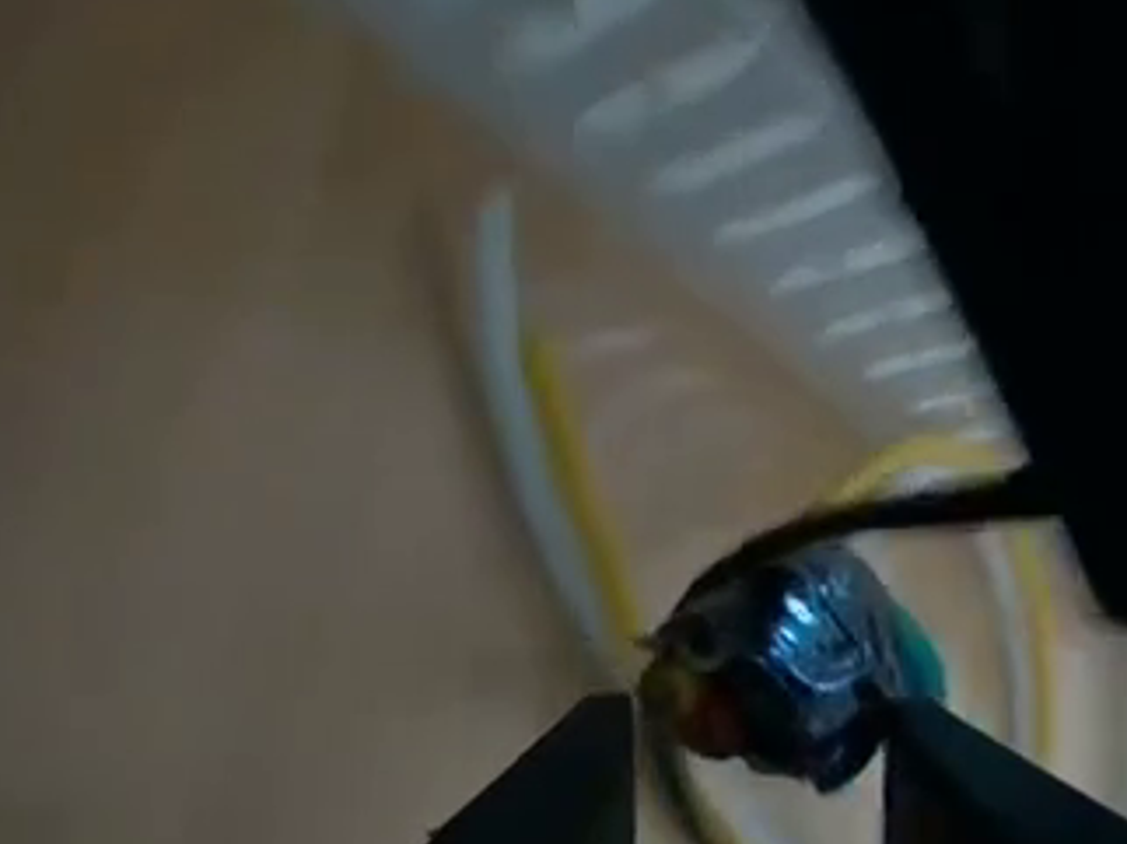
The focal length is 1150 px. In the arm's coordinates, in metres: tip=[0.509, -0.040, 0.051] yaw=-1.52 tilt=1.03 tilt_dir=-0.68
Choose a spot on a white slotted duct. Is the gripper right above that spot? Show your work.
White slotted duct: pixel (610, 29)
Going straight down, the gripper lands at: (748, 740)
Offset right in the image ≈ -0.015 m
Offset up in the image ≈ 0.078 m
Image right, in the arm's axes = (cos(yaw), sin(yaw)) = (cos(-1.52), sin(-1.52)) = (0.051, -0.999)
Image up, in the arm's axes = (-sin(yaw), cos(yaw)) = (0.999, 0.051)
Move = offset right × image right + offset up × image up = -0.015 × (0.051, -0.999) + 0.078 × (0.999, 0.051) = (0.077, 0.019) m
Target = tip + move = (0.509, -0.040) + (0.077, 0.019) = (0.586, -0.021) m
Distance to move = √(0.077² + 0.019²) = 0.079 m
Lined up (within 0.02 m)? 0.079 ≥ 0.02, so no
